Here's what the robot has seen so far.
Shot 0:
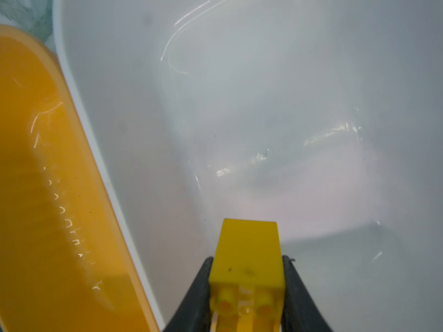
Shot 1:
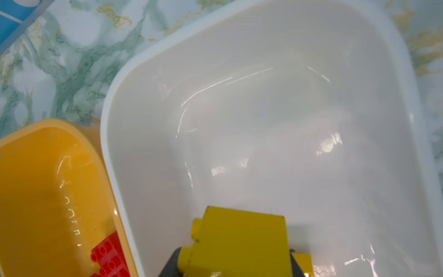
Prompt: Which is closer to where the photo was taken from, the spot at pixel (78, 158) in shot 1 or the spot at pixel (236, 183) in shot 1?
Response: Checking the spot at pixel (78, 158) in shot 1 against the spot at pixel (236, 183) in shot 1, the one with less depth is the spot at pixel (236, 183) in shot 1.

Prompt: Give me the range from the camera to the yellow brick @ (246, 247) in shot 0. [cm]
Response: Measured from the camera, the yellow brick @ (246, 247) in shot 0 is 7.9 centimetres away.

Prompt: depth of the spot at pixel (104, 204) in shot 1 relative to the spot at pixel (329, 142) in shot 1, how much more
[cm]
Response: The depth of the spot at pixel (104, 204) in shot 1 minus the depth of the spot at pixel (329, 142) in shot 1 comes out to 8.2 centimetres.

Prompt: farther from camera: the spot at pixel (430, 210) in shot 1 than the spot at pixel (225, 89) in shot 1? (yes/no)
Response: no

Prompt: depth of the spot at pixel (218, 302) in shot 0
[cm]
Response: The depth of the spot at pixel (218, 302) in shot 0 is 6.9 centimetres.

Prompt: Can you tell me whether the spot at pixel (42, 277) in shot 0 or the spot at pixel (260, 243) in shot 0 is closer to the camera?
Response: The spot at pixel (42, 277) in shot 0 and the spot at pixel (260, 243) in shot 0 differ in depth, and the closer of them is the spot at pixel (260, 243) in shot 0.

